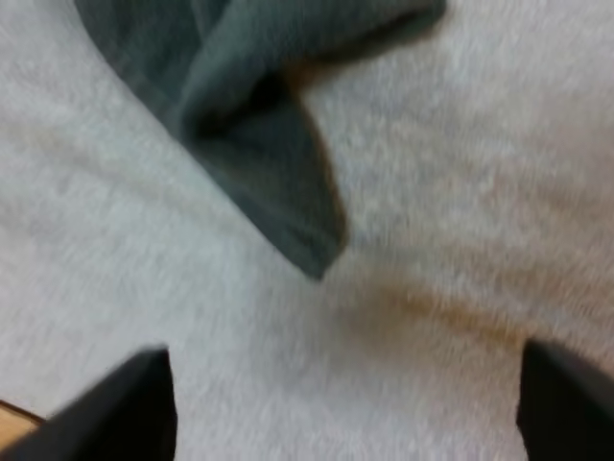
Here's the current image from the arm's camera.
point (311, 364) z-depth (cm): 30.9
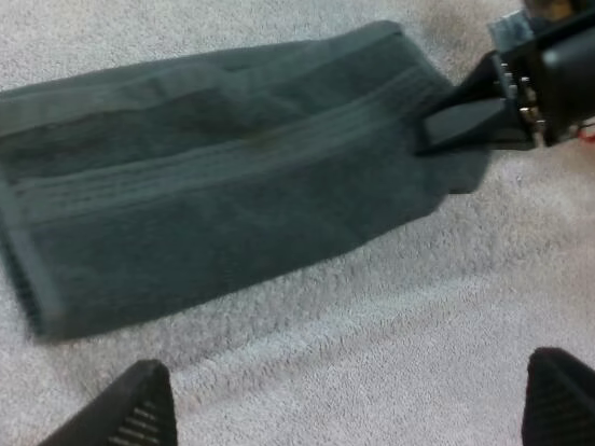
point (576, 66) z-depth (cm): 36.0
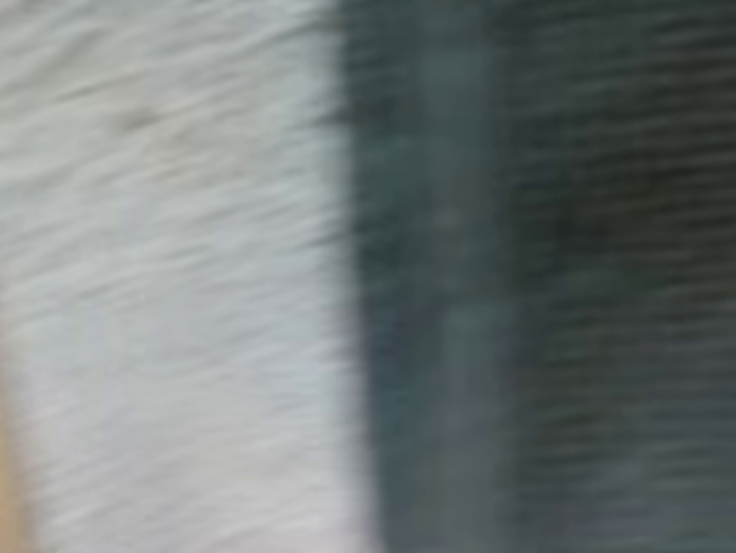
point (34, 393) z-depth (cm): 21.3
